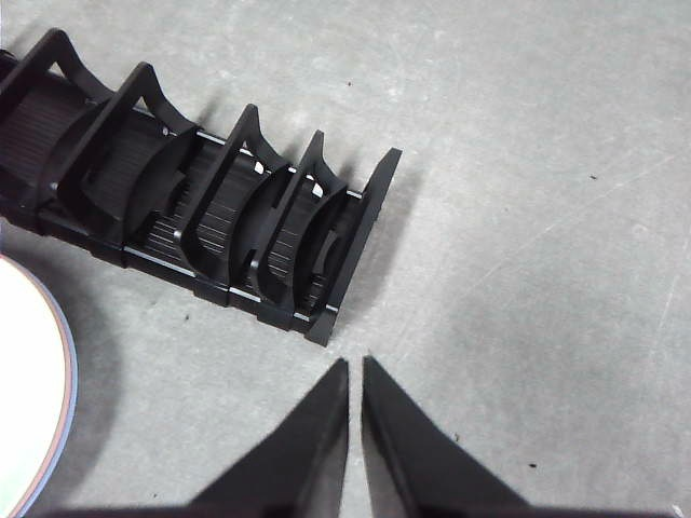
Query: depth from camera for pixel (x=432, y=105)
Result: ~42.8 centimetres
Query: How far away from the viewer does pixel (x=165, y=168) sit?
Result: ~34.5 centimetres
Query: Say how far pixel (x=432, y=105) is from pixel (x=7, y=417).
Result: ~38.2 centimetres
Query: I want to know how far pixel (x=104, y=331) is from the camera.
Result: ~31.7 centimetres
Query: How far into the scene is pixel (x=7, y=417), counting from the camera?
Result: ~28.2 centimetres
